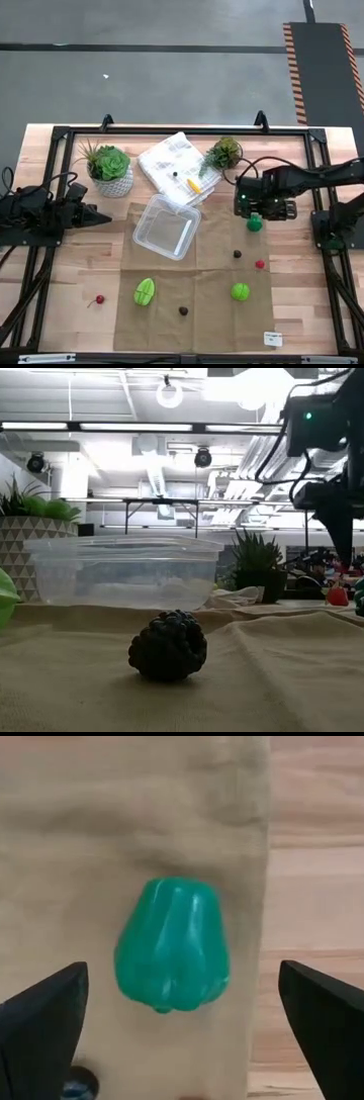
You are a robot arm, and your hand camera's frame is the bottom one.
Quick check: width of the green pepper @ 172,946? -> roughly 0.047m
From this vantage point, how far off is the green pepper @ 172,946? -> roughly 0.132m
